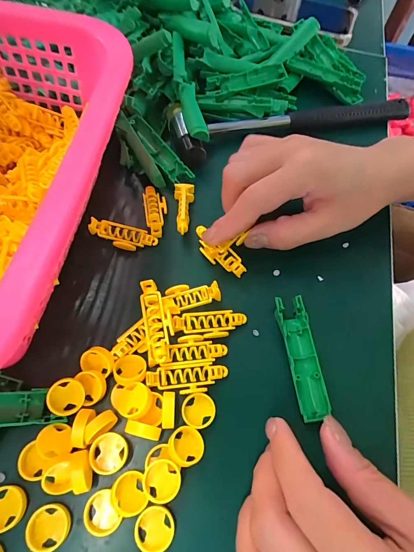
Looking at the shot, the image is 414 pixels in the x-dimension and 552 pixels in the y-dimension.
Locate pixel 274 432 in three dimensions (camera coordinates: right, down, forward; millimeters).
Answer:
(34, 79, 161)

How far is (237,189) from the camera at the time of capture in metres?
0.212

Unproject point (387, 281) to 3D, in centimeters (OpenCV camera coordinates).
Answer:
(13.2, 0.4, 23.6)

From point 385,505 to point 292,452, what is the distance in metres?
0.045

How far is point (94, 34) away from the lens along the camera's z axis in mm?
215

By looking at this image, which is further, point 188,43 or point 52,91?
point 188,43

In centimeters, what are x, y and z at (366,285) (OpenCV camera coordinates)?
(11.8, 0.7, 23.8)

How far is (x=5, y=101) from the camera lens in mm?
238

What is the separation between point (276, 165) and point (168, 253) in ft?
0.323

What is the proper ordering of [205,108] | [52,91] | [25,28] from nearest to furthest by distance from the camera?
[25,28], [52,91], [205,108]

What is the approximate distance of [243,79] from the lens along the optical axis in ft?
0.987

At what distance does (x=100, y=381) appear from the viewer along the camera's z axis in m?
0.190

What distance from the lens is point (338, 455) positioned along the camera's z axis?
0.157 metres

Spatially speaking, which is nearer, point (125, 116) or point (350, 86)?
point (125, 116)

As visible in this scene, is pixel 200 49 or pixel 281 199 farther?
pixel 200 49

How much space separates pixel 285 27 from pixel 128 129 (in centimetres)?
27.5

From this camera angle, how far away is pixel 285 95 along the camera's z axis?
1.055 ft

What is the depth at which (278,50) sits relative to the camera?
0.328m

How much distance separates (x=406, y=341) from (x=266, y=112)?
269 mm

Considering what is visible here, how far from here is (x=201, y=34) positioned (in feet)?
0.985

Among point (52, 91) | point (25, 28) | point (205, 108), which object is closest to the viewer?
point (25, 28)

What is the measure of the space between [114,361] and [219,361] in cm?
6.5

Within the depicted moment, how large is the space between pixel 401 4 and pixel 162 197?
1268mm
